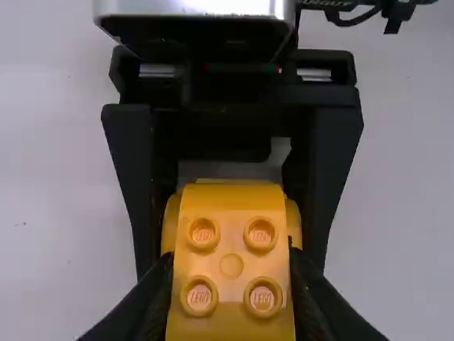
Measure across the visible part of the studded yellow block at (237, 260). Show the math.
Physical size ≈ 3.2 cm
Edges: (174, 260), (288, 260)
Apparent size = 288 − 174 = 114 px
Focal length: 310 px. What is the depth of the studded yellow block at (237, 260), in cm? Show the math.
Distance from the camera = focal length × physical size / apparent size = 310 × 3.2 / 114 = 8.7 cm
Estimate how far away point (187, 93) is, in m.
0.116
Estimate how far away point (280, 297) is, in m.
0.081
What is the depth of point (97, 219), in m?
0.156
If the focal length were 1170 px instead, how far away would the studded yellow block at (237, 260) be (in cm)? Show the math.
Distance from the camera = focal length × physical size / apparent size = 1170 × 3.2 / 114 = 32.8 cm
